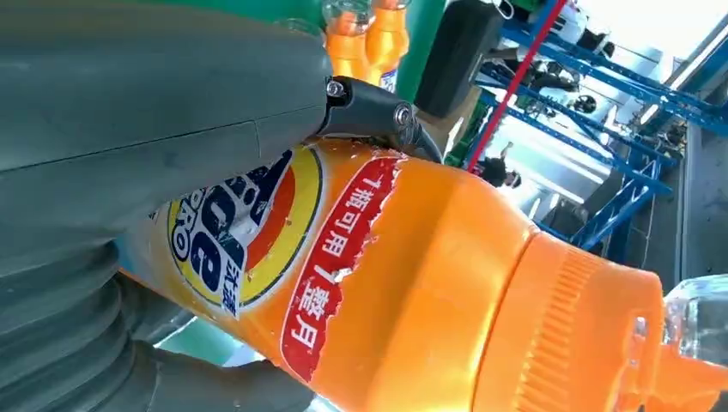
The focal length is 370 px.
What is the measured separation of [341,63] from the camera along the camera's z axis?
1.385 ft

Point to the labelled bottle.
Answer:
[411, 282]

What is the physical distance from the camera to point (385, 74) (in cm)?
51.7
